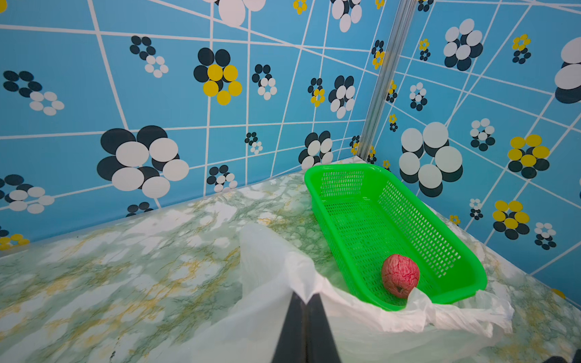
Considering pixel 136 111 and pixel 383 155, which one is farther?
pixel 383 155

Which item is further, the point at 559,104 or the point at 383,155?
the point at 383,155

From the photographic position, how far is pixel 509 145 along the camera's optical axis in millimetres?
548

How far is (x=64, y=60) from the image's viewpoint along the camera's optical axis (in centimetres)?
37.4

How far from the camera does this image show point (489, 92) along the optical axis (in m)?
0.556

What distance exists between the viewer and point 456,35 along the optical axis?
58.3 centimetres

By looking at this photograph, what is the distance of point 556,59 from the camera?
17.65 inches

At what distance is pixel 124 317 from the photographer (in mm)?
380

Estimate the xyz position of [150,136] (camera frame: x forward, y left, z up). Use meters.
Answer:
(0.495, 0.293, 0.091)

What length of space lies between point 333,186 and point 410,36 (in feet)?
1.685

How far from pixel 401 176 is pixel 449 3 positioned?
50.2cm

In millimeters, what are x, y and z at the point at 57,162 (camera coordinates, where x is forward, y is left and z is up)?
(439, 418, 33)

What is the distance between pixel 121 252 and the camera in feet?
1.518

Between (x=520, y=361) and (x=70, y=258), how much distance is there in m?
0.800

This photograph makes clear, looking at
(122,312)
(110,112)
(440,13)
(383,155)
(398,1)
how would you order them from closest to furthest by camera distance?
(122,312), (110,112), (440,13), (398,1), (383,155)

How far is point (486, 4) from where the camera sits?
0.519 metres

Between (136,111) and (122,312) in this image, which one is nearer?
(122,312)

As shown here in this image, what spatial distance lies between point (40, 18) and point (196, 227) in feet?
1.291

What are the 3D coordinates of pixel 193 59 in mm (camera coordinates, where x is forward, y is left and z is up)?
(462, 195, 232)

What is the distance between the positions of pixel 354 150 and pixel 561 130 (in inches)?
22.05

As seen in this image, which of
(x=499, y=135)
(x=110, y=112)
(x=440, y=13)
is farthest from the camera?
(x=440, y=13)

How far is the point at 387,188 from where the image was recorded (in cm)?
62.0

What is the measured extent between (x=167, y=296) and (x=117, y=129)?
307 mm
